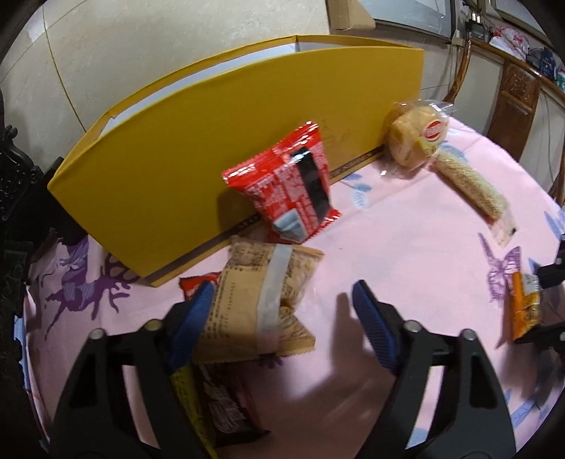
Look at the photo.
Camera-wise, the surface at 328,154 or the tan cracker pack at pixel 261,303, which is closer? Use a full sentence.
The nearer to the camera, of the surface at 328,154 and the tan cracker pack at pixel 261,303, is the tan cracker pack at pixel 261,303.
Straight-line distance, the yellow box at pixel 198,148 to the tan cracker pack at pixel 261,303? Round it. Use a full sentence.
From the yellow box at pixel 198,148 to the tan cracker pack at pixel 261,303 it is 0.08 meters.
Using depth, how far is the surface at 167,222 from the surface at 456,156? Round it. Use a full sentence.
The surface at 456,156 lies at a distance from the surface at 167,222 of about 0.27 meters.
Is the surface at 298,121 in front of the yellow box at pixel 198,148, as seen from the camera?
No
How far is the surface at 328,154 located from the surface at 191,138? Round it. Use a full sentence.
From the surface at 328,154 to the surface at 191,138 it is 0.10 meters.
